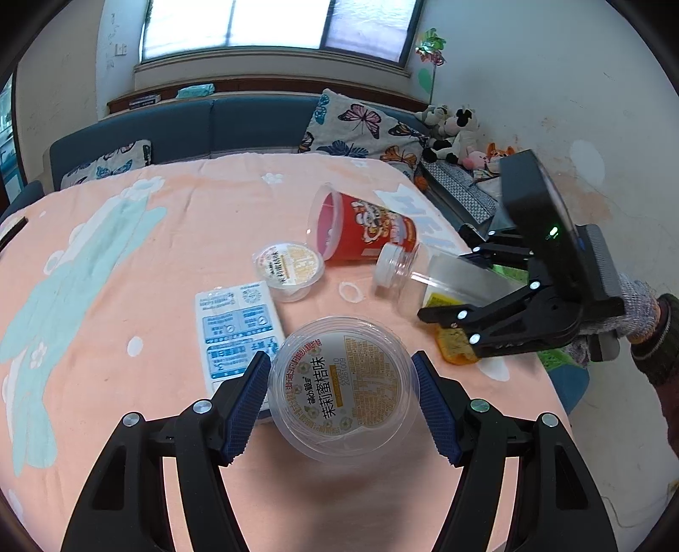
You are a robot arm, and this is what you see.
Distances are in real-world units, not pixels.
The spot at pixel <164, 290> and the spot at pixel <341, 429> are 230 mm apart.
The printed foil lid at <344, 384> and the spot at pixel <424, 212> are 405 mm apart.
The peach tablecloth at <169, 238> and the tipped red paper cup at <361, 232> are 240 mm apart.
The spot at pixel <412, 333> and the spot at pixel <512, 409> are 144 mm apart.
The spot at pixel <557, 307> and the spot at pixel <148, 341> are 322 mm apart.
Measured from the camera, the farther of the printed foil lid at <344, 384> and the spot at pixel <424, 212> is the spot at pixel <424, 212>.
